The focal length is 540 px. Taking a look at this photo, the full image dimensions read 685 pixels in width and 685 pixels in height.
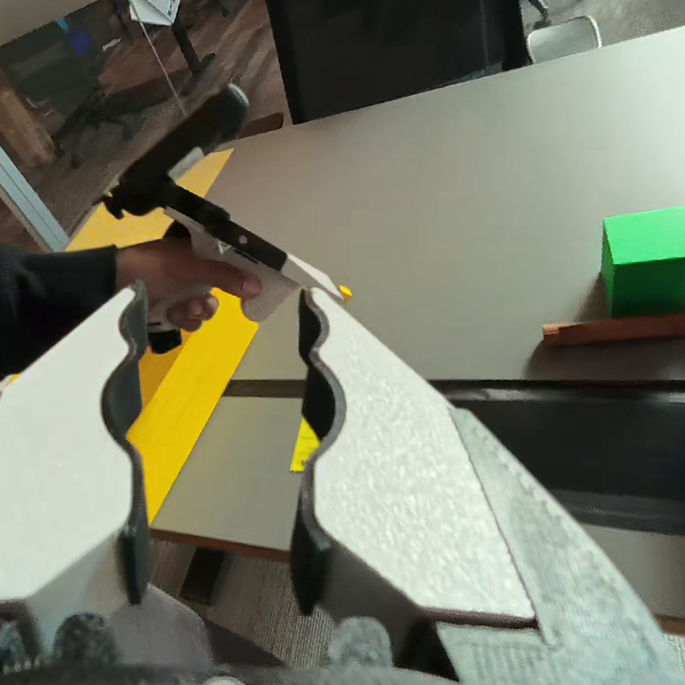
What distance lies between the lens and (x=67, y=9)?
1.531 meters

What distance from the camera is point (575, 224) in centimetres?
62.8

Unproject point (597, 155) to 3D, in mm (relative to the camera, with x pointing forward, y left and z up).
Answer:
(691, -270, 213)

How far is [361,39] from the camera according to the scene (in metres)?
1.130

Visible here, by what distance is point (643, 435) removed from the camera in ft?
1.513

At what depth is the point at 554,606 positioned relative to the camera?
2.76 inches

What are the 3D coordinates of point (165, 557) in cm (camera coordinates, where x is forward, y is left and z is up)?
(128.5, 45.7, -53.5)

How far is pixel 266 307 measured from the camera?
414mm

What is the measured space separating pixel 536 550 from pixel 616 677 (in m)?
0.015

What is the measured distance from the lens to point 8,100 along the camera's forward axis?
3.127 m

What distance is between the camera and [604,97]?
76.2 centimetres

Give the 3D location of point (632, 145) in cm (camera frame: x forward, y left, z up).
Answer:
(68.6, -30.2, 22.0)

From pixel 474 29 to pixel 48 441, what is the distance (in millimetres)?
1230

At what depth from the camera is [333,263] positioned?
0.693 m
